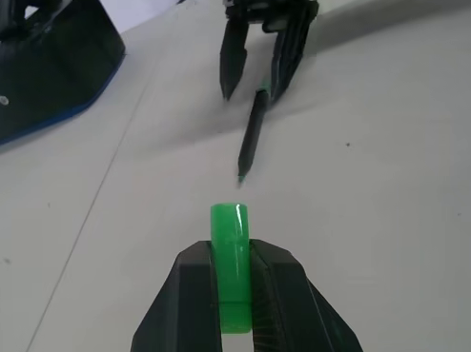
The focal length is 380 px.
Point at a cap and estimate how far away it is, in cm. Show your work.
Location: (231, 268)
Endpoints: (228, 202), (233, 333)
Size in pixels = √((233 − 228)² + (333 − 202)²) = 131 px
Physical size ≈ 3.2 cm
Depth = focal length × physical size ÷ size in pixels = 380 × 3.2 ÷ 131 = 9.3 cm
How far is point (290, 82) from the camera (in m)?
0.312
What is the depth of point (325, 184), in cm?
22.6
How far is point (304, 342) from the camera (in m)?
0.062
